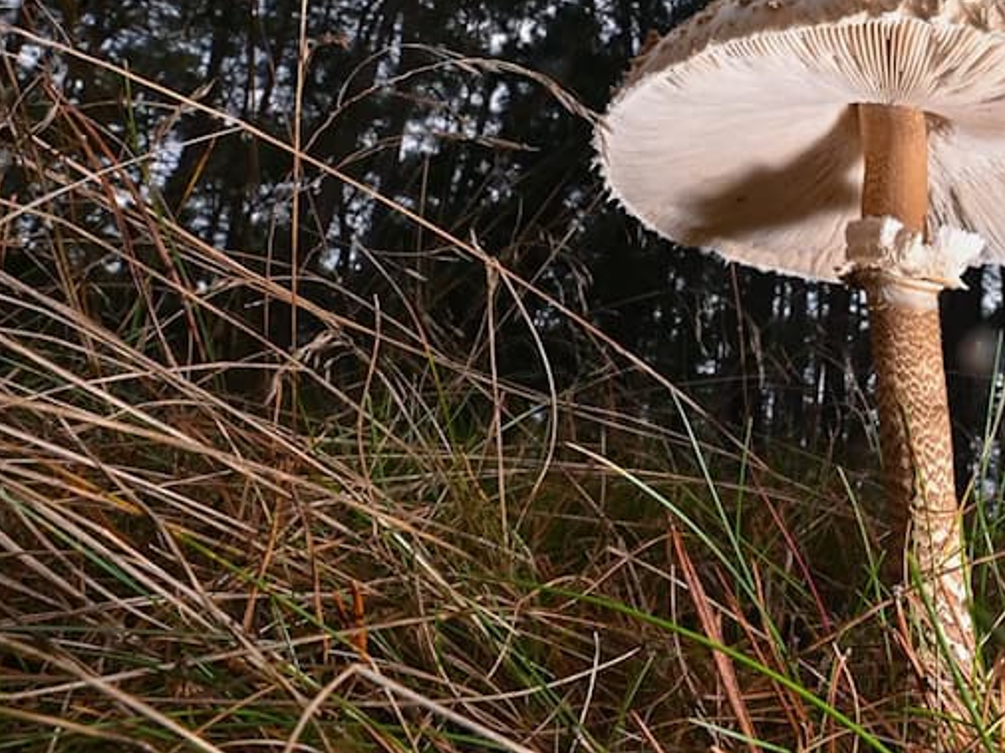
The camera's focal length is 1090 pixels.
gripper aperture needed for the mushroom stem near (914, 398)?
[A] 2.1 centimetres [B] 1.0 centimetres
Answer: A
how long the mushroom stem near (914, 398) in real life
[A] 31.8 centimetres [B] 56.2 centimetres [C] 18.0 centimetres [D] 10.2 centimetres
Answer: C
